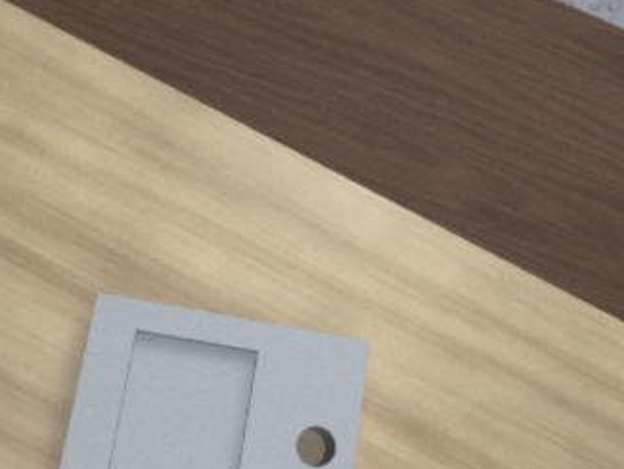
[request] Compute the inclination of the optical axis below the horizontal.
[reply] 70 degrees
